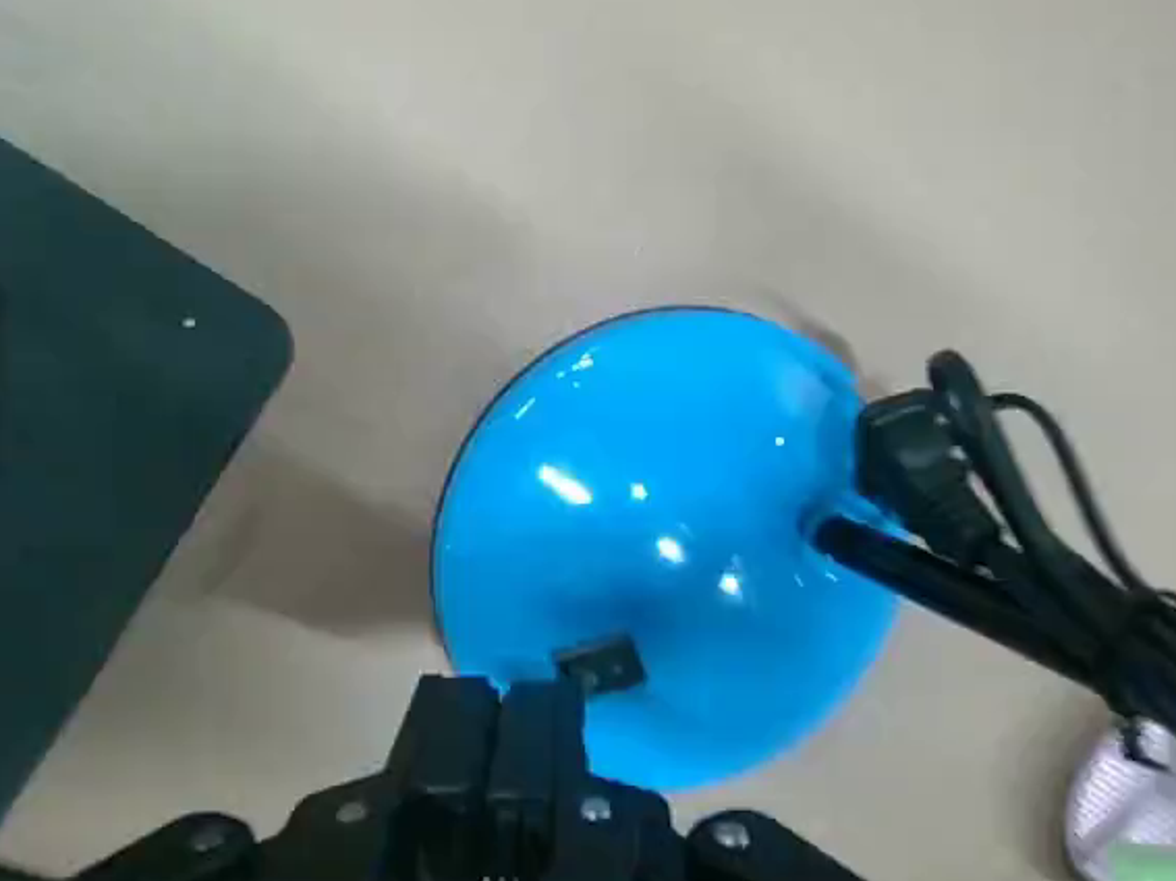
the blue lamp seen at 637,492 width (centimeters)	11.2
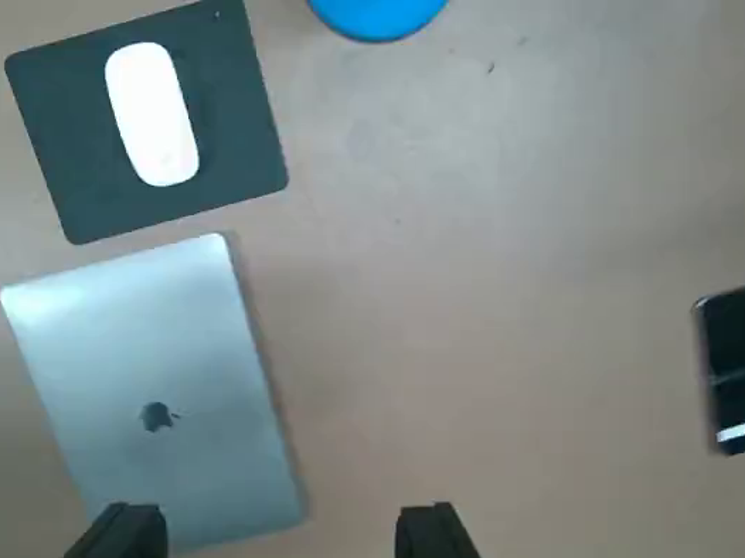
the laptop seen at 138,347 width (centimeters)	21.7
